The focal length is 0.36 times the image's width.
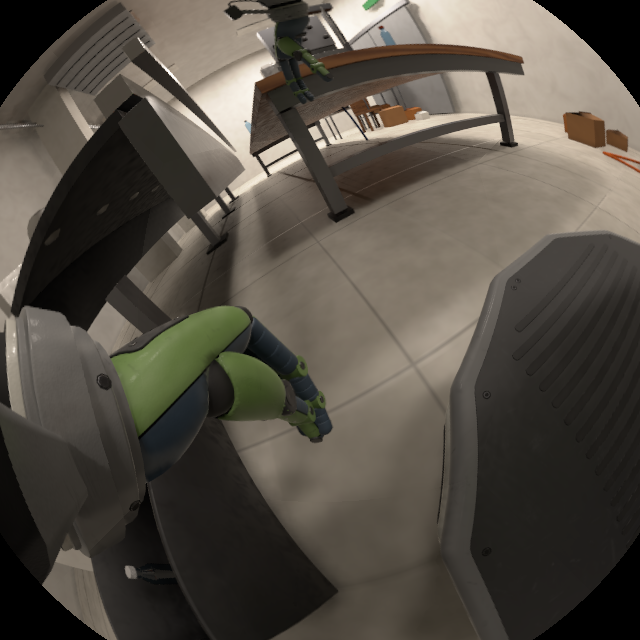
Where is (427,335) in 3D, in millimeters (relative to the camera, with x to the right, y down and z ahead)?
(261, 38, 521)

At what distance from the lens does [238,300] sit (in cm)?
107.6

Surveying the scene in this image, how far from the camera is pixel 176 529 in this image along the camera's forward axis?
0.581 feet

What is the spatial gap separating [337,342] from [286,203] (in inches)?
68.31

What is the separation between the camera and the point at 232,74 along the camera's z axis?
4.428 meters

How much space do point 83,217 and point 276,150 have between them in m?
8.725

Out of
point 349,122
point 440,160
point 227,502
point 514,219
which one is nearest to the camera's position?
point 227,502

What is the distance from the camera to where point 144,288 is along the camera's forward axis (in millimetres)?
3306

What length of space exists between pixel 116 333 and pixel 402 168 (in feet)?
12.360

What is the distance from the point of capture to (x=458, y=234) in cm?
68.7

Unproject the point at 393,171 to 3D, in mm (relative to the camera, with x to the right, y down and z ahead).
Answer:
(529, -1069, 1374)

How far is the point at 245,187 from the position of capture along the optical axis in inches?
221.94

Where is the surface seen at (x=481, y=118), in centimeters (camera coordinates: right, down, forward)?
(110.9, -138.4, 87.1)

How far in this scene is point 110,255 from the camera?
1141 mm

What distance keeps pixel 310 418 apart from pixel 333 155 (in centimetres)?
382.9

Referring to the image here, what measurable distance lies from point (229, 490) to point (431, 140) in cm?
291.6

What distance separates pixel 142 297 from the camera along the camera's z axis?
751 mm

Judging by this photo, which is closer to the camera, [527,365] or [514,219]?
[527,365]

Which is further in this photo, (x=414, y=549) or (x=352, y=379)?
(x=352, y=379)

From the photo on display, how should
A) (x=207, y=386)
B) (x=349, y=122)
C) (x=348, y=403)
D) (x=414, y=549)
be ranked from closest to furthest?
1. (x=207, y=386)
2. (x=414, y=549)
3. (x=348, y=403)
4. (x=349, y=122)

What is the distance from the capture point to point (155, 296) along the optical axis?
89.90 inches

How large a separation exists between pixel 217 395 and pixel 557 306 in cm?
32.8

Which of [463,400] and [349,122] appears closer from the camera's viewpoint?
[463,400]
